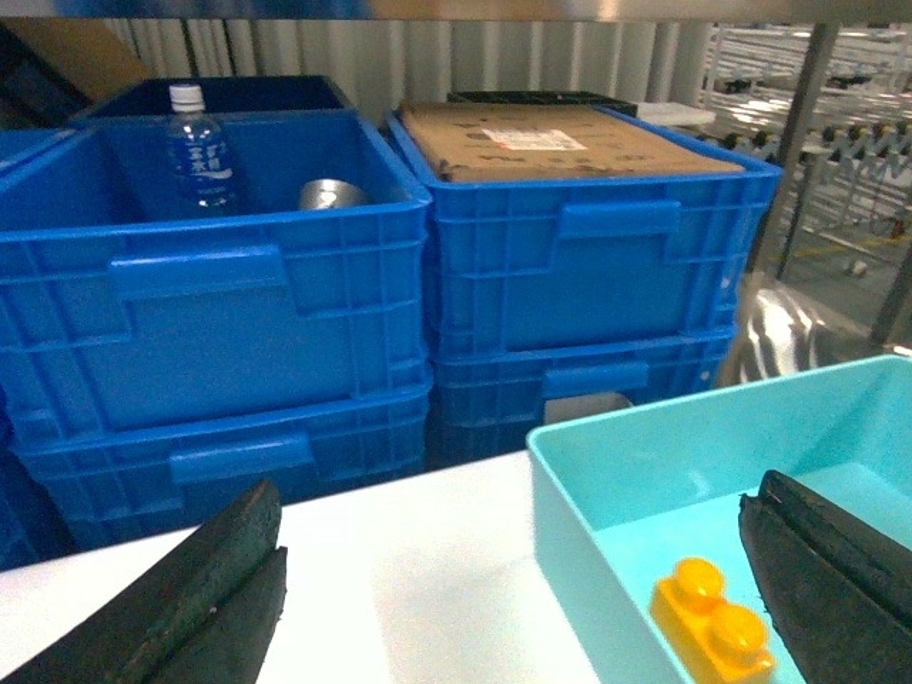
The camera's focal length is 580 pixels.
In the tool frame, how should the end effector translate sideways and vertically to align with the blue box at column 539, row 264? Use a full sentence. The alignment correction needed for the blue box at column 539, row 264 in the end effector's frame is 5.4 cm right and 11.3 cm down.
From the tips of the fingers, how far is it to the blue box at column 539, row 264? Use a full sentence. Distance from the claw tips to the blue box at column 539, row 264 is estimated at 40.7 cm.
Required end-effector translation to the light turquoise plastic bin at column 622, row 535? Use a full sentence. From the current fingertip position, the light turquoise plastic bin at column 622, row 535 is reached by moving 10.2 cm right, 24.9 cm down and 21.2 cm forward.
